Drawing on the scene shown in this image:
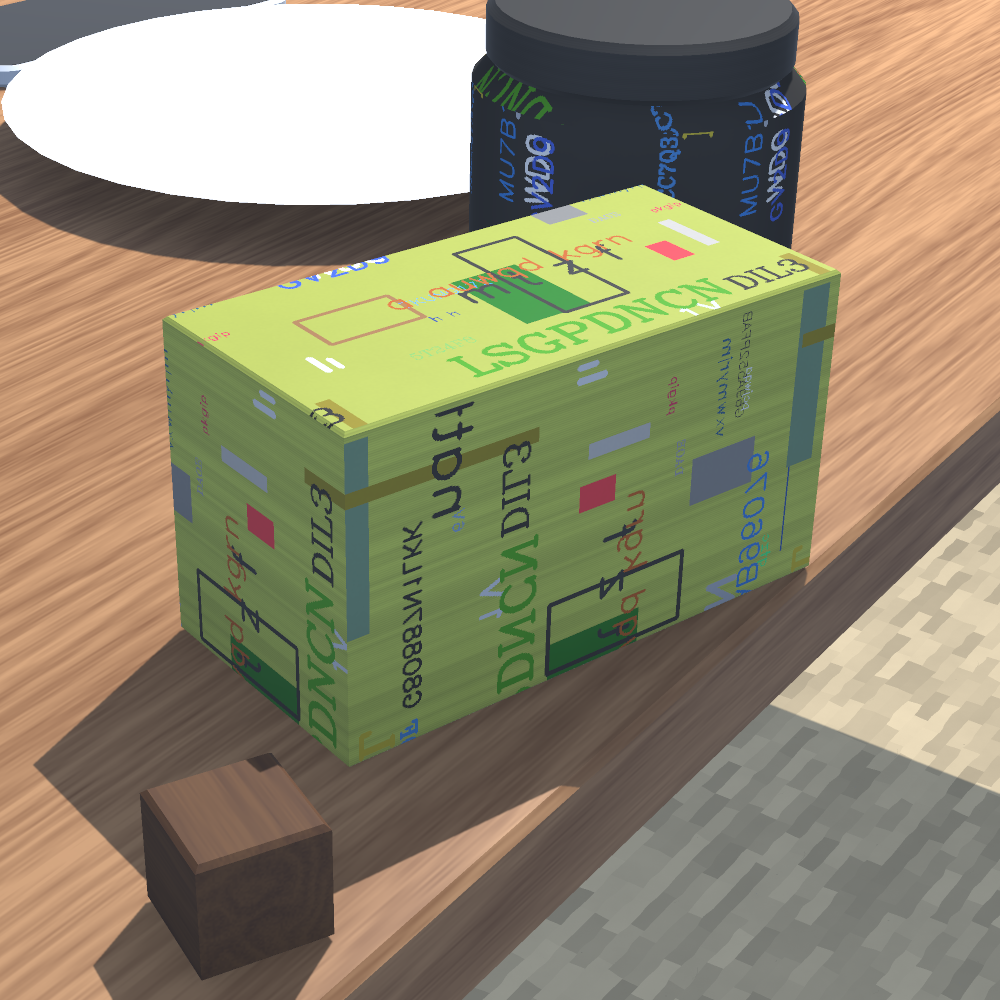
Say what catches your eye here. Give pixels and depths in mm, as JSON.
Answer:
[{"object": "cube", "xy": [238, 864], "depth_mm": 347}]

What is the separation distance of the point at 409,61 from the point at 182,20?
8.9 cm

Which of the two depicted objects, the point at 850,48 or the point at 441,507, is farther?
the point at 850,48

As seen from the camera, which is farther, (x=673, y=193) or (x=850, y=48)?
(x=850, y=48)

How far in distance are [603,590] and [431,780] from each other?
0.058 metres

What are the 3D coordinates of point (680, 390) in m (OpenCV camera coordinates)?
(0.037, -0.022, 0.426)

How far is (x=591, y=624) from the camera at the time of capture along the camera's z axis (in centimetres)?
43.8

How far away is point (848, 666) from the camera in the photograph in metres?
1.849

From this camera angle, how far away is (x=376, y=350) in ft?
1.324

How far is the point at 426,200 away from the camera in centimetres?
67.6

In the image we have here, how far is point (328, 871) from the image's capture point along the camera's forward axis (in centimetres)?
35.8

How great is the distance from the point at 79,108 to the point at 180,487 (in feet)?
1.051

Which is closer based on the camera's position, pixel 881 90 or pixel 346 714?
pixel 346 714

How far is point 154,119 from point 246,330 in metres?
0.339

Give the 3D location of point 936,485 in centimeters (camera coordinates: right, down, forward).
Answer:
(11.1, -0.4, 53.3)

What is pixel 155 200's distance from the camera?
2.201 ft

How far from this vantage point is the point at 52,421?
0.535 metres

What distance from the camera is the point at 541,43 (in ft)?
1.638
